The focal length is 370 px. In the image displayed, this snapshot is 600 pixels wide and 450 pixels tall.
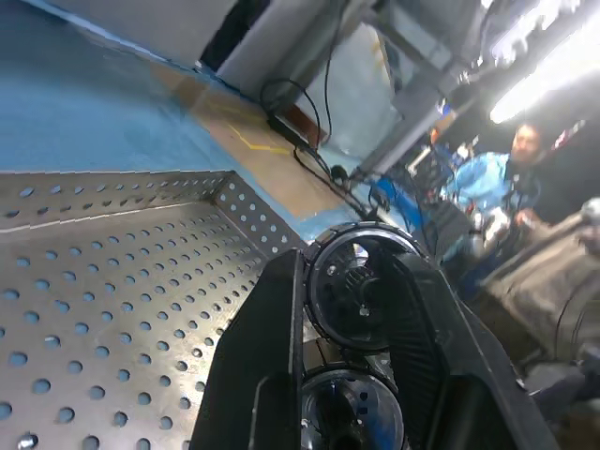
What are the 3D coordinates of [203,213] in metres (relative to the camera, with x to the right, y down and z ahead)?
(-0.087, -0.012, 0.337)

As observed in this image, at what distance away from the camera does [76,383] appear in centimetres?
15.2

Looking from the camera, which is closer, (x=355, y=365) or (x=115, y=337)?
(x=355, y=365)

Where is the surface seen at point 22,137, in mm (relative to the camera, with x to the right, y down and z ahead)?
(-180, -58, 235)

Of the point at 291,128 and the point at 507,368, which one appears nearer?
the point at 507,368

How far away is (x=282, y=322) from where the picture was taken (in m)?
0.068

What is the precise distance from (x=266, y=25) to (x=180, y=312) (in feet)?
2.409

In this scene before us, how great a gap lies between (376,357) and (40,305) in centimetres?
15.2

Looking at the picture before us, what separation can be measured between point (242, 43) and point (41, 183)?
0.710 meters

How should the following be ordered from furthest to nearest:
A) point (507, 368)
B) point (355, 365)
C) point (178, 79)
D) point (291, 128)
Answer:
point (291, 128) → point (178, 79) → point (355, 365) → point (507, 368)

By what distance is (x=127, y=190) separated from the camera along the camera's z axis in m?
0.240

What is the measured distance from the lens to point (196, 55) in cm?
67.7

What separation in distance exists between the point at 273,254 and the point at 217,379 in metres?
0.300

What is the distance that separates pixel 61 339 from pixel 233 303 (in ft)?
0.409

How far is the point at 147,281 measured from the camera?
0.736ft

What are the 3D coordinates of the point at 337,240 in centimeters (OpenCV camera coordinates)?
(1.0, 0.4, 9.9)

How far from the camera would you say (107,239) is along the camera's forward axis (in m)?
0.224

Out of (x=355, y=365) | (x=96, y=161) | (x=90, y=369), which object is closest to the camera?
(x=355, y=365)

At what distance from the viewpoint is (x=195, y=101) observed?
59.2cm

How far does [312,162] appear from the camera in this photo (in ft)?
2.911

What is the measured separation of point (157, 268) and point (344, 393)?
0.178 meters

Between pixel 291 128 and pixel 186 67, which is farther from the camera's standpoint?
pixel 291 128

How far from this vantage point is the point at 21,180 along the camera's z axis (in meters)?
0.169
